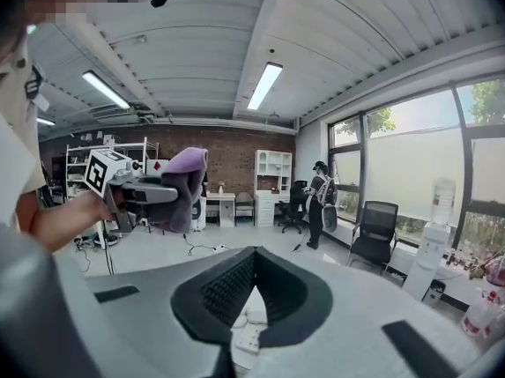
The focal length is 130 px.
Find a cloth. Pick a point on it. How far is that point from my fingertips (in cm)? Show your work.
Where the fingertips would meet: at (247, 245), depth ≈ 10.7 cm
Cloth: at (184, 172), depth ≈ 21.3 cm
Forward = object depth - fingertip depth = 21.3 - 10.7 = 10.6 cm
Right of the fingertips ≈ -11.6 cm
Down from the fingertips ≈ -7.2 cm
Straight-line distance = √(forward² + right² + down²) = √(10.6² + (-11.6)² + (-7.2)²) = 17.3 cm
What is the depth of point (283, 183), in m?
3.73
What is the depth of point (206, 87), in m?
2.16
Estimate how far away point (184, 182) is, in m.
0.22
